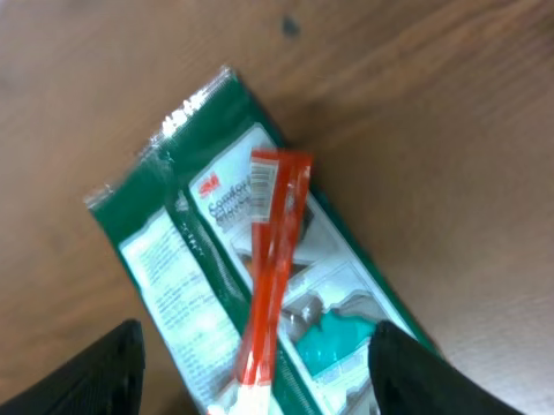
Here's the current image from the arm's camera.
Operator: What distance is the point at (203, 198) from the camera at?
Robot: 228 mm
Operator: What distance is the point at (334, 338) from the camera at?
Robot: 190 mm
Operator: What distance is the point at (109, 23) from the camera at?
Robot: 292 mm
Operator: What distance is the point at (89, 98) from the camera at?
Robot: 291 mm
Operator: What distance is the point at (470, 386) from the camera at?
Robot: 64 mm
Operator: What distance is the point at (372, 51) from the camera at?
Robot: 211 mm
